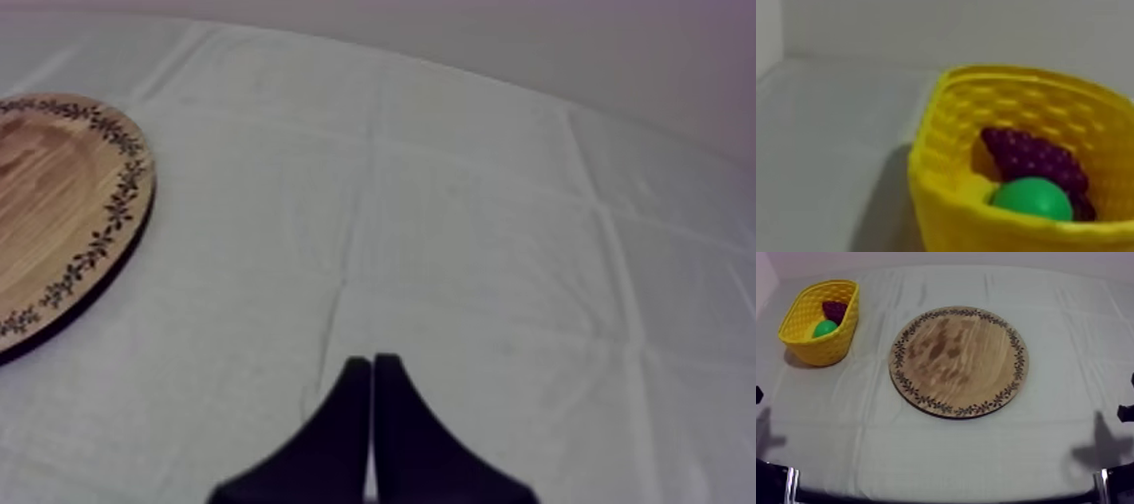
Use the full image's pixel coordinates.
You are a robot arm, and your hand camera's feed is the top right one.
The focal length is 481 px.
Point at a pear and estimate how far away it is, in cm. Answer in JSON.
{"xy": [1032, 199], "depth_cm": 37.9}
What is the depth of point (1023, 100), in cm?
47.3
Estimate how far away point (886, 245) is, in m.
0.405
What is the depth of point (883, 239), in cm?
41.1
